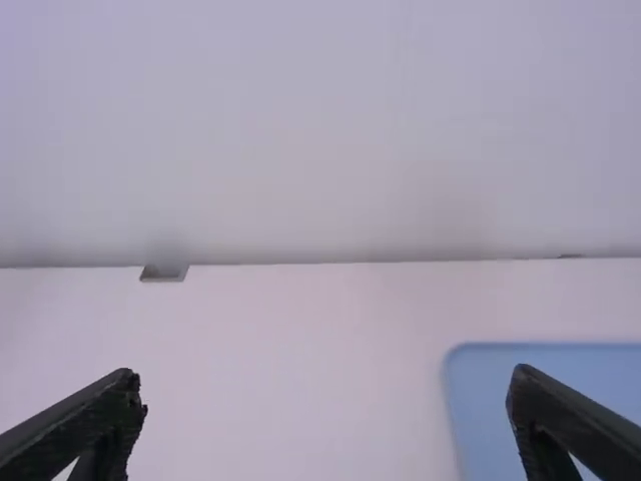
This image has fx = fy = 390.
Measured from the camera, the farther of the point at (118, 330) and the point at (619, 99) is the point at (118, 330).
Measured from the camera, the farther of the point at (323, 267) and the point at (156, 440) is the point at (323, 267).
The point at (156, 440) lies at a distance from the point at (118, 330) of about 6.3 inches.
Looking through the camera, the point at (290, 205) is about 20.4 inches away.
The point at (619, 99) and the point at (73, 278) sit about 27.9 inches from each other.
